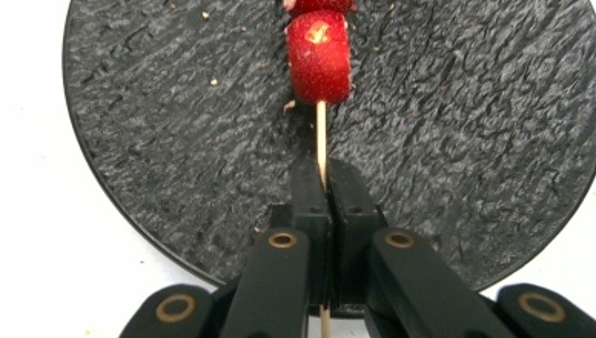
the surface at (237, 112) camera range = 13 cm
viewer distance to the surface at (13, 288) = 12 cm
the surface at (218, 257) vs the surface at (60, 132) nearer = the surface at (218, 257)
the surface at (255, 68) depth value = 13 cm
distance from the surface at (218, 257) to the surface at (13, 288) = 8 cm
